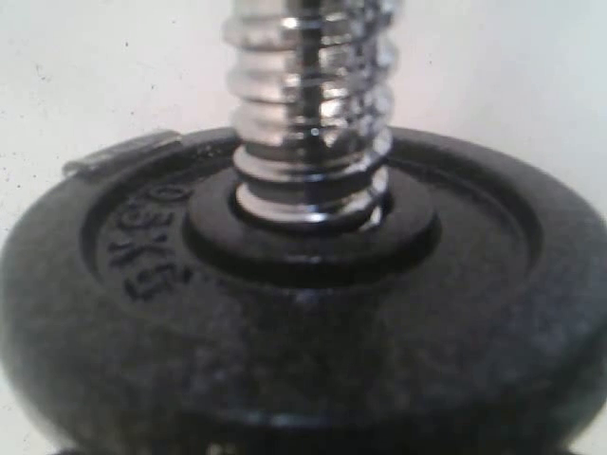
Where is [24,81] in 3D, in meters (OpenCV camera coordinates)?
(-0.113, -0.051, 0.193)

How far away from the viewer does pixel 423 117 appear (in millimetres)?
191

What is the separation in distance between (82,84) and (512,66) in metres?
0.17

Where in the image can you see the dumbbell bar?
(312, 105)

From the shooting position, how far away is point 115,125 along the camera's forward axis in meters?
0.19

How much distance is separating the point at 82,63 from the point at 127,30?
0.075 feet

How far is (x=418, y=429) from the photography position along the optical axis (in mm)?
64

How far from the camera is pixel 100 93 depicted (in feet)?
0.63

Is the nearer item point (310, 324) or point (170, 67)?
point (310, 324)

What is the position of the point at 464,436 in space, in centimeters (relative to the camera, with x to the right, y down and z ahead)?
(2.2, 3.2, 6.5)

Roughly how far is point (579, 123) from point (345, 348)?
0.17 m

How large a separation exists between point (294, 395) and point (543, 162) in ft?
0.54

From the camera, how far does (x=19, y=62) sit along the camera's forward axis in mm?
192

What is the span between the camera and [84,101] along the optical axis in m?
0.19

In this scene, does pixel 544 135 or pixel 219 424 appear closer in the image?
pixel 219 424

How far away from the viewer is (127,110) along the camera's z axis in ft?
0.63

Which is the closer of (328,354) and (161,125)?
(328,354)

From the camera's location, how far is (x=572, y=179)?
192 mm
